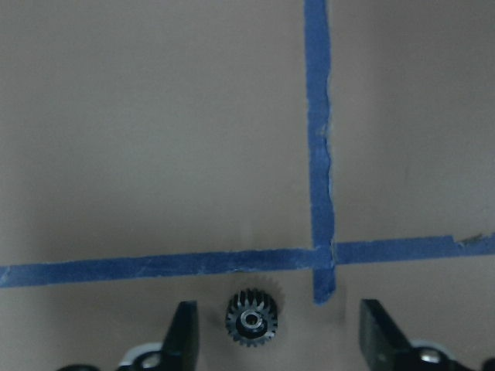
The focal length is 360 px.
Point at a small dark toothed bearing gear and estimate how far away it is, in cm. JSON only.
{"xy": [251, 322], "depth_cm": 15.4}
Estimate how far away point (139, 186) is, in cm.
15.0
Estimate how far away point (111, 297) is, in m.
0.158
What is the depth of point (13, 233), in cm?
15.4
